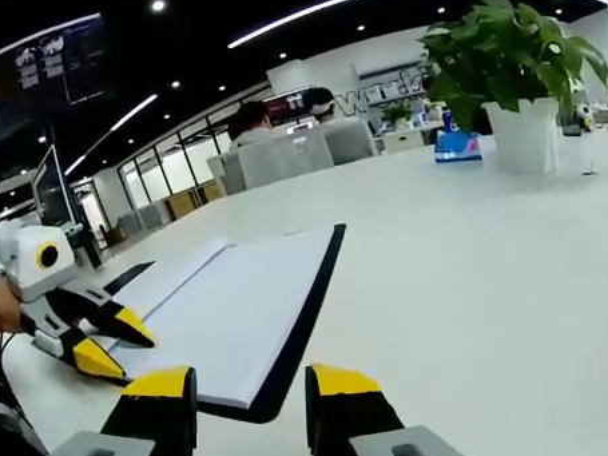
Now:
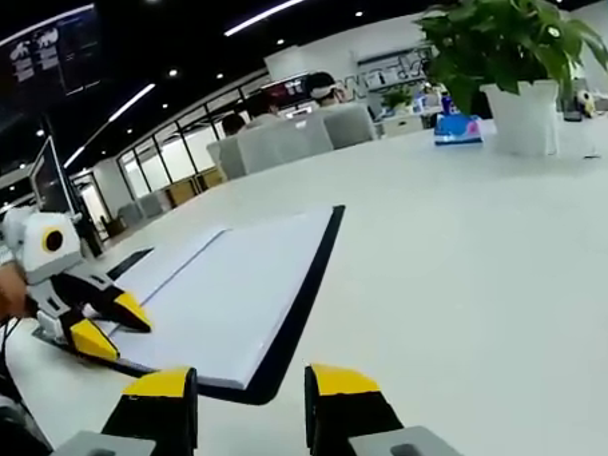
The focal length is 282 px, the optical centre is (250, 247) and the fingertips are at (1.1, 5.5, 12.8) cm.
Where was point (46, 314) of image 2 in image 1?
[45, 334]
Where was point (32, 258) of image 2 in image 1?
[26, 274]
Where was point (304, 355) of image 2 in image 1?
[304, 364]
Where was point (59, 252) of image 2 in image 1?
[54, 267]
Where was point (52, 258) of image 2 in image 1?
[47, 274]
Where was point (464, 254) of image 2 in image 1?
[462, 274]
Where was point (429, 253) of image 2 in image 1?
[428, 273]
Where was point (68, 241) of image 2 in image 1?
[63, 257]
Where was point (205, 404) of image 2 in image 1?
[207, 420]
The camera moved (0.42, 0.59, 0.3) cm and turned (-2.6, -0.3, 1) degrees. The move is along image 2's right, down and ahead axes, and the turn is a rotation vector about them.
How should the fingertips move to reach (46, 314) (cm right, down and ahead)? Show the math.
Match in image 1: (45, 334)
Lens distortion: too large to triangulate
Depth by eye ≈ 21.5 cm
Right of the camera ≈ -19.8 cm
Down from the camera ≈ 6.5 cm
From the fingertips = (right, down, depth) - fingertips = (-19.8, 6.5, 21.5) - (1.1, 5.5, 12.8) = (-20.9, 1.0, 8.7) cm
Between the fingers? no
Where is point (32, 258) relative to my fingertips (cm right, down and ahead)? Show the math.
Match in image 1: (26, 274)
Lens distortion: too large to triangulate
Depth by eye ≈ 21.6 cm
Right of the camera ≈ -21.3 cm
Down from the camera ≈ 1.1 cm
From the fingertips = (right, down, depth) - fingertips = (-21.3, 1.1, 21.6) - (1.1, 5.5, 12.8) = (-22.4, -4.4, 8.8) cm
Between the fingers? no
